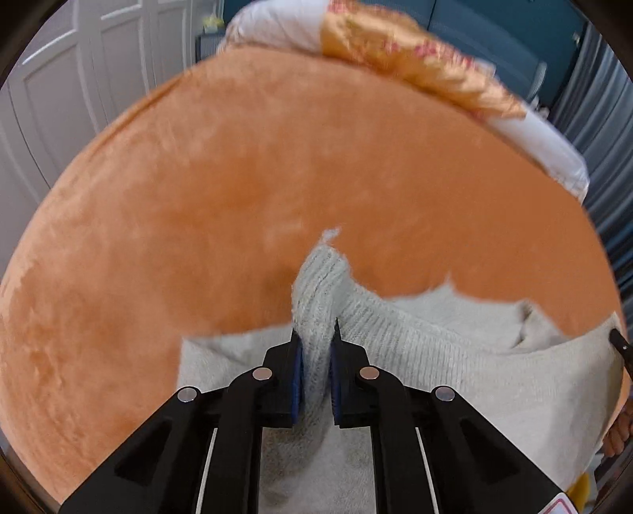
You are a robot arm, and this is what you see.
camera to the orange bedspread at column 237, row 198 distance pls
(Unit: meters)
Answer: 0.213 m
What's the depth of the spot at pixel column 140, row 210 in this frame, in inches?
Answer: 7.3 in
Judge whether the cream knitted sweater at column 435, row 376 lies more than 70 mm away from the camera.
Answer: Yes
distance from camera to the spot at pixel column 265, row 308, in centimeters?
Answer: 16.9 cm
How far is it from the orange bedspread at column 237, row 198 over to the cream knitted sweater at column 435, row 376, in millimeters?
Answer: 225 mm
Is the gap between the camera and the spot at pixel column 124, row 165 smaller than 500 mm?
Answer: Yes
